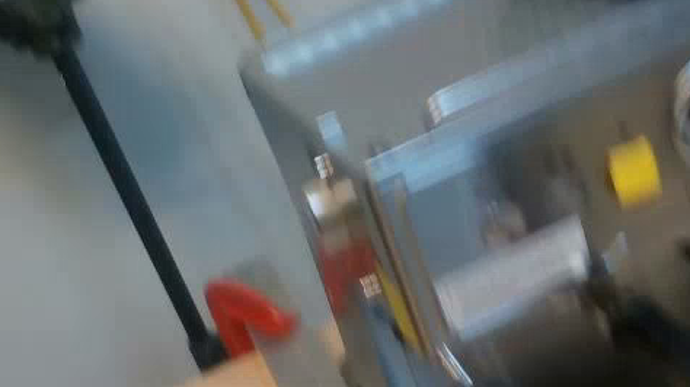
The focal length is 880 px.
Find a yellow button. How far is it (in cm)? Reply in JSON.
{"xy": [633, 168], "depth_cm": 37.6}
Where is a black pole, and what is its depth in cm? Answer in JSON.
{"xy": [204, 345], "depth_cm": 99.1}
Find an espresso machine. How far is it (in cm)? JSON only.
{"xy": [482, 134], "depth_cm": 35.7}
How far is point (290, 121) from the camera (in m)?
0.454
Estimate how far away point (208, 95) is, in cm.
117.9
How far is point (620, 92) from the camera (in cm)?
36.5
